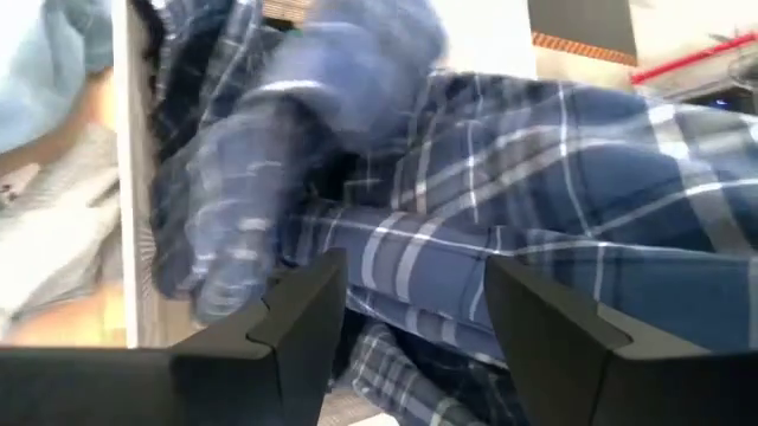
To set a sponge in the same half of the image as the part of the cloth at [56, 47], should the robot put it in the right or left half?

left

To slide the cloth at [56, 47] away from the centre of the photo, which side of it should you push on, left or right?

right

